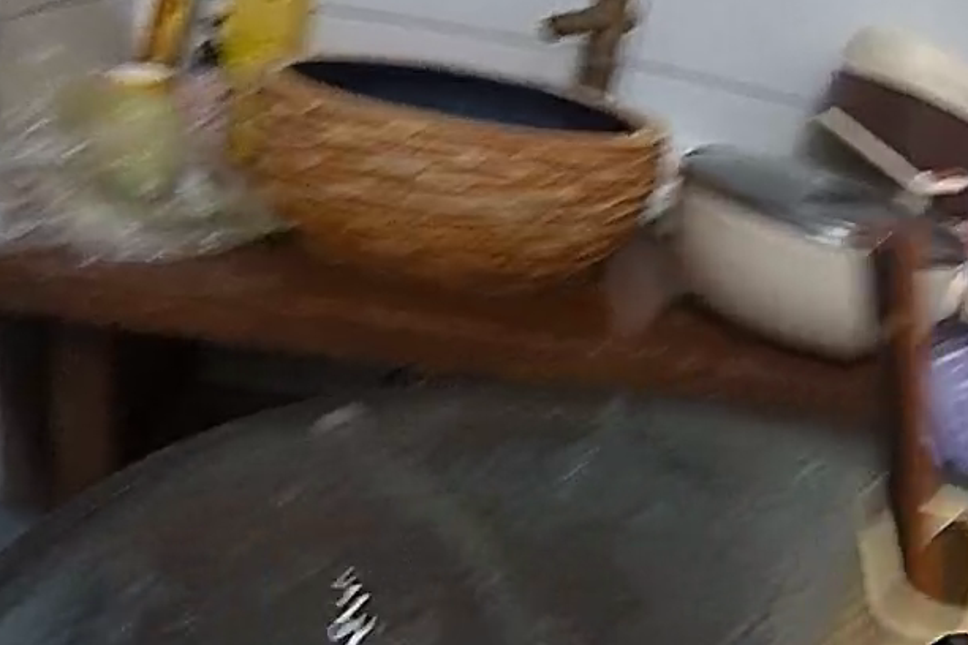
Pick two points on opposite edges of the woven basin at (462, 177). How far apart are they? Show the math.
Real span ~ 37.9 cm
Edge pixels: (229, 141), (646, 218)
Span in pixels = sqrt((646 - 229)**2 + (218 - 141)**2) = 424 px
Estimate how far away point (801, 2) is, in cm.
111.0
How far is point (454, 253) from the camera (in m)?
0.769
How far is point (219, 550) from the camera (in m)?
0.441
